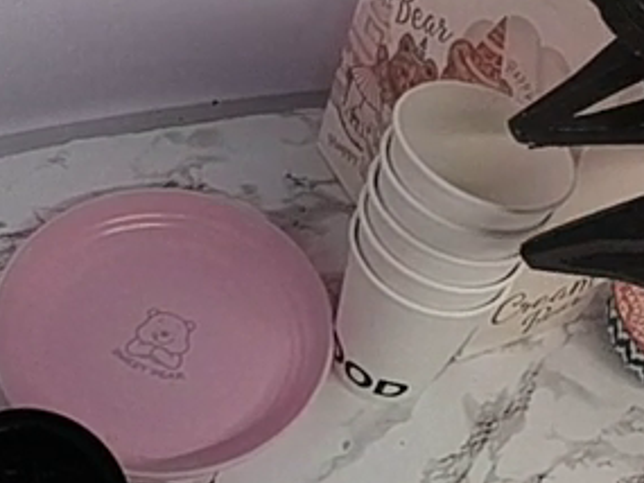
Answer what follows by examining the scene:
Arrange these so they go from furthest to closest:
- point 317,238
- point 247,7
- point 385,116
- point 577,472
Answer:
1. point 247,7
2. point 317,238
3. point 385,116
4. point 577,472

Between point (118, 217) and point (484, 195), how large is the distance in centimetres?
24.5

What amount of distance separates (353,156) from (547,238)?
290 millimetres

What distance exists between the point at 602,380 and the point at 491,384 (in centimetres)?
8.7

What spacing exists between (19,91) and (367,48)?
252 millimetres

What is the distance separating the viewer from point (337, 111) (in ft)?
1.799

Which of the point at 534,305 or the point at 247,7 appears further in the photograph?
the point at 247,7

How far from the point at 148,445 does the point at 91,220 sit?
0.499 ft

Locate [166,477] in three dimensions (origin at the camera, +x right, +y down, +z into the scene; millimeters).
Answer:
(-80, 115, 363)

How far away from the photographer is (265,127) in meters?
0.591

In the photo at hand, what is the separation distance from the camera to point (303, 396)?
16.36 inches

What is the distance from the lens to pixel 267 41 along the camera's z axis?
0.593 m

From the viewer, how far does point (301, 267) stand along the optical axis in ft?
1.545

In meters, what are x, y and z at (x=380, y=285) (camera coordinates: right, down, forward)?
(0.028, 0.021, 0.366)

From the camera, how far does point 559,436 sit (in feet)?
1.484

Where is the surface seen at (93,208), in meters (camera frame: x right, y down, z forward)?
(-0.144, -0.023, 0.470)

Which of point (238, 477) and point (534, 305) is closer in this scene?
point (238, 477)

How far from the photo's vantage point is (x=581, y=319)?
0.525m

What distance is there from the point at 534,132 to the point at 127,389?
25.9cm

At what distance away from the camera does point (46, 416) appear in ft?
1.026

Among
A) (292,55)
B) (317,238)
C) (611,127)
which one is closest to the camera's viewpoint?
(611,127)

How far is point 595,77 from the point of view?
0.269 metres

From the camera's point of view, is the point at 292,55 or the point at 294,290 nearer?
the point at 294,290
